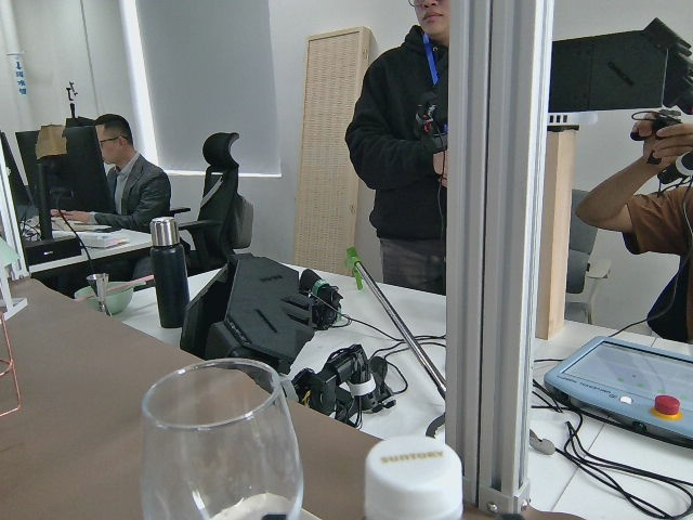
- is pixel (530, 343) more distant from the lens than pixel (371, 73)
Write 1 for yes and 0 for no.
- 0
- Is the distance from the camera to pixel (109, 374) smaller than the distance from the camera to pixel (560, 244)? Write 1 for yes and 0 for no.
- 1
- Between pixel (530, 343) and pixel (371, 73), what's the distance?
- Around 112.5cm
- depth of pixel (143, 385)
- Around 66.2cm
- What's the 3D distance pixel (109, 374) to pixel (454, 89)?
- Around 59.9cm
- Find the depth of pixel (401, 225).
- Around 136.3cm
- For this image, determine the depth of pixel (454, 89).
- Around 35.3cm
